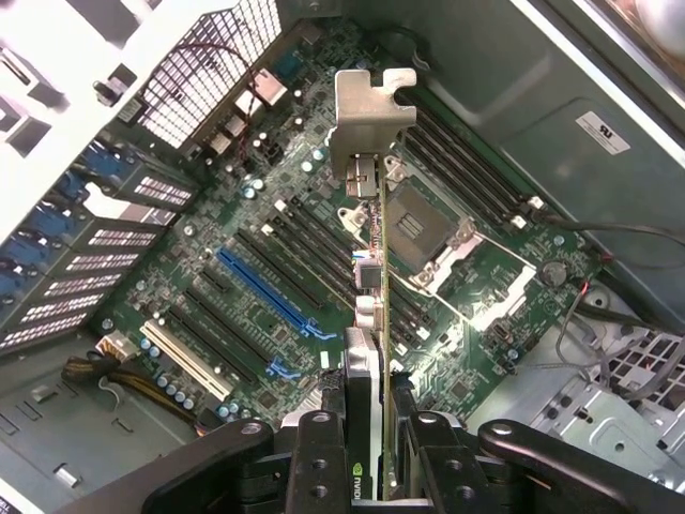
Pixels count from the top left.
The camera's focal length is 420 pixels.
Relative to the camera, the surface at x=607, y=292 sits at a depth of 36.3 centimetres.
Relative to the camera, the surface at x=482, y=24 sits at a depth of 23.2 centimetres.
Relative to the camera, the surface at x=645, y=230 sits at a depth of 26.2 centimetres.
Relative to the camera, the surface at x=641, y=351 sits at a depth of 33.8 centimetres.
